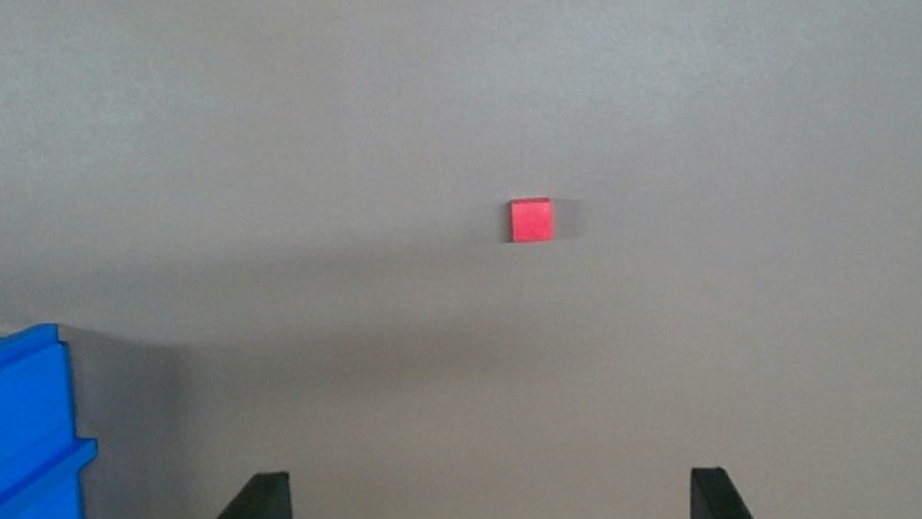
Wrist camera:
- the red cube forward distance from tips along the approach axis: 44 cm
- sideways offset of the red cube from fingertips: Right by 1 cm
